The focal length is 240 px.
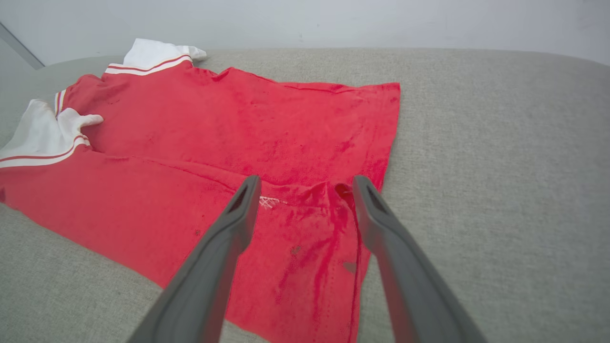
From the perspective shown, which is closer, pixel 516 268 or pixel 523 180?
pixel 516 268

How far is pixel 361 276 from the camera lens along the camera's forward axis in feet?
0.468

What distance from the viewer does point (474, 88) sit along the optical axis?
0.233m

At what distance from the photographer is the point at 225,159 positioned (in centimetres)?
20.8

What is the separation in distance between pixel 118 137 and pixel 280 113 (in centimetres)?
18.3

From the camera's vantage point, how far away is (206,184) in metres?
0.193

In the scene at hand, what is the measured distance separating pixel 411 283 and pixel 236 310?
11.7 cm

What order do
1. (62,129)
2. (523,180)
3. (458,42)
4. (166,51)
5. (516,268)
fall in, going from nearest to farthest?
(516,268)
(523,180)
(62,129)
(166,51)
(458,42)

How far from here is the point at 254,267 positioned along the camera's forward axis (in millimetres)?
152

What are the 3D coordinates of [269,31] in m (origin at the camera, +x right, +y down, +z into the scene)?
(-0.073, -0.292, 0.493)

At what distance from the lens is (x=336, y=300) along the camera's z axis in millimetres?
134

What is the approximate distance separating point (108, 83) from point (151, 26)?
0.332 meters

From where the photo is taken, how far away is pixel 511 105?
0.214 m

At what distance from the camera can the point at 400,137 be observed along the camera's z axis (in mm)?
202

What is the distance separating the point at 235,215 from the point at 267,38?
1.704ft

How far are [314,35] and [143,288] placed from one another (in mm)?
496

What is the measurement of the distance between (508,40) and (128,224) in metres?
0.604

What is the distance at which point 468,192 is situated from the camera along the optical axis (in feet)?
0.545

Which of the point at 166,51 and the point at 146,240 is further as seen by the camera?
the point at 166,51

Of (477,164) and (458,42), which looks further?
(458,42)

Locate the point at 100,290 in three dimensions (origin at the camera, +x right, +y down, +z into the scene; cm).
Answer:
(-14.6, 8.8, 16.2)

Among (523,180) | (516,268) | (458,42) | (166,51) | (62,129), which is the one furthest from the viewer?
(458,42)

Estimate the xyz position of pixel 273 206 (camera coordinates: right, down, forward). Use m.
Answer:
(-0.022, 0.028, 0.173)
